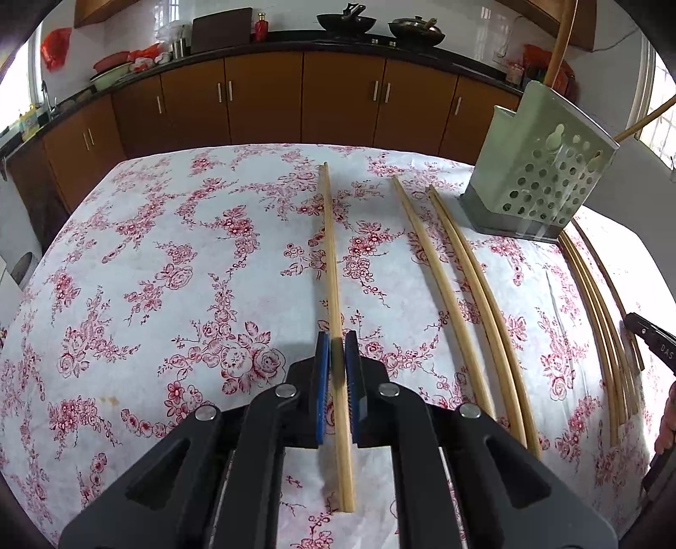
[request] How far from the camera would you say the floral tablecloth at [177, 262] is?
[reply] About 6.0 in.
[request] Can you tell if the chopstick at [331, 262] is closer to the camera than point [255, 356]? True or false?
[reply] False.
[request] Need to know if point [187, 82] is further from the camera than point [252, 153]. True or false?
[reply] True.
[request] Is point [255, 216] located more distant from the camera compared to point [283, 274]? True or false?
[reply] True.
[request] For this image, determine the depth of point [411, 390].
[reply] About 3.0 in.
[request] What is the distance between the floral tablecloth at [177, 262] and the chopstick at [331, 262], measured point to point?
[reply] About 4.1 in.
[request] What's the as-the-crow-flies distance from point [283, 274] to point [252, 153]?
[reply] About 6.7 in.
